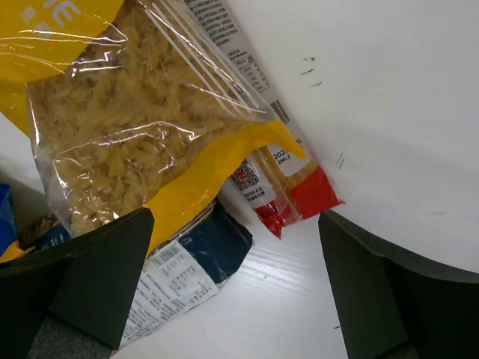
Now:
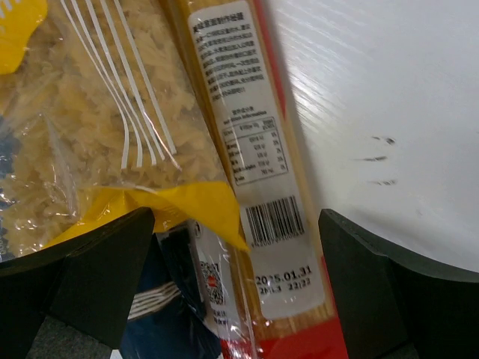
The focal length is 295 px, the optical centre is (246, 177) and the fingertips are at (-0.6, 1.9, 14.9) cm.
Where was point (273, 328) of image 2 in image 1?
[293, 181]
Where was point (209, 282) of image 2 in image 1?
[241, 176]
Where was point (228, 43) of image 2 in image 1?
[210, 10]
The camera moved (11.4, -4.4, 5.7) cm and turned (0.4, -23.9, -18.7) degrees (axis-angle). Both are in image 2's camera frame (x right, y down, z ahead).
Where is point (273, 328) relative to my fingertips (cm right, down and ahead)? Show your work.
Match in image 1: (293, 181)
Lens distortion: small
Without the rotation = (293, 181) rotated by (-0.4, 23.9, 18.7) degrees = (429, 224)
Disparity in x = 429 - 273 = 156 px
Pixels from centre = 429 - 246 = 183 px
Depth = (focal length · move right - pixels from centre · move ahead) / disparity = (295 · 11.4 - 183 · 5.7) / 156 = (3363 - 1043.1) / 156 = 2319.9 / 156 = 14.9 cm
Right of the camera = (x - centre x) · depth / focal length = (273 - 246) · 14.9 / 295 = 1.4 cm
Down from the camera = (y - centre y) · depth / focal length = (328 - 177) · 14.9 / 295 = 7.6 cm
From the fingertips = (right, down, depth) - fingertips = (1.4, 7.6, 14.9) - (-0.6, 1.9, 14.9) = (2.0, 5.7, 0.0) cm
Between the fingers? no
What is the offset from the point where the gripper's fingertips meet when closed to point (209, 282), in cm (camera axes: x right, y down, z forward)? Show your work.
Match in image 1: (241, 176)
Lens distortion: small
Without the rotation = (241, 176) rotated by (-0.4, 23.9, 18.7) degrees = (369, 198)
Disparity in x = 369 - 209 = 160 px
Pixels from centre = 369 - 246 = 123 px
Depth = (focal length · move right - pixels from centre · move ahead) / disparity = (295 · 11.4 - 123 · 5.7) / 160 = (3363 - 701.1) / 160 = 2661.9 / 160 = 16.6 cm
Right of the camera = (x - centre x) · depth / focal length = (209 - 246) · 16.6 / 295 = -2.1 cm
Down from the camera = (y - centre y) · depth / focal length = (282 - 177) · 16.6 / 295 = 5.9 cm
From the fingertips = (right, down, depth) - fingertips = (-2.1, 5.9, 16.6) - (-0.6, 1.9, 14.9) = (-1.5, 4.0, 1.7) cm
Between the fingers? no
